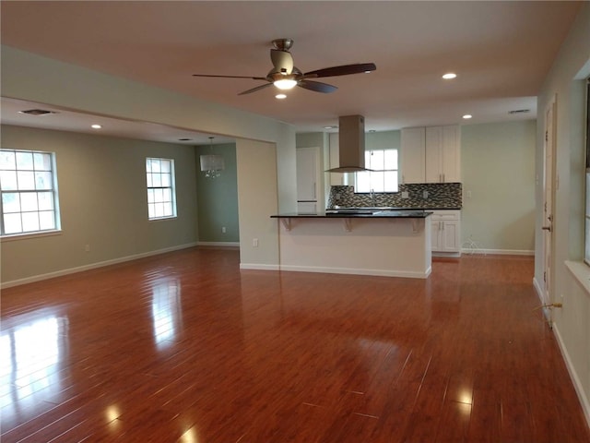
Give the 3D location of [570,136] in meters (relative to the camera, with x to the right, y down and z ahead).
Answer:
(1.89, -0.58, 2.96)

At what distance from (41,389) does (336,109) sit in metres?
4.54

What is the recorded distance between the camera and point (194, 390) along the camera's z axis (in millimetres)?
2834

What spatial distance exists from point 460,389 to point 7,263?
6.29m

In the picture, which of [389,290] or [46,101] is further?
[389,290]

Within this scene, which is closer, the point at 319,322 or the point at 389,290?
the point at 319,322

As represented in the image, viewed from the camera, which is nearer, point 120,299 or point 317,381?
point 317,381

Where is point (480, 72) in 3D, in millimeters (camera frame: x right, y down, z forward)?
(1739, -1394, 4043)

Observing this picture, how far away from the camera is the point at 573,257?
296 cm

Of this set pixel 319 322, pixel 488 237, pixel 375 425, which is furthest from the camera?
pixel 488 237

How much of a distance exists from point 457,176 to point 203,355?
5.88 m

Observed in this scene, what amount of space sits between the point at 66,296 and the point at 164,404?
11.8 feet

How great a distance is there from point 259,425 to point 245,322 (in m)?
1.84

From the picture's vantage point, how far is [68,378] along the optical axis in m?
3.07

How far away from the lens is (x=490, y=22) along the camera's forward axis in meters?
2.83

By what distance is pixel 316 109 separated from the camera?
229 inches

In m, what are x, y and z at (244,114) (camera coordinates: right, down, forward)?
(-0.68, -1.45, 5.88)

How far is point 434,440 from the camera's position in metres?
2.20

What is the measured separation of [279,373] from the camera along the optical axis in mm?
3062

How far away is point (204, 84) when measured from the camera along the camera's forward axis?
14.0 feet

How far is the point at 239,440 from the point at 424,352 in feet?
5.60

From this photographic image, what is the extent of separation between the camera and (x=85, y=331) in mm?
4090

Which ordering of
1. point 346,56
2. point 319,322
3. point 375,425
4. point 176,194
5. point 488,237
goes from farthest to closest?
point 176,194, point 488,237, point 319,322, point 346,56, point 375,425
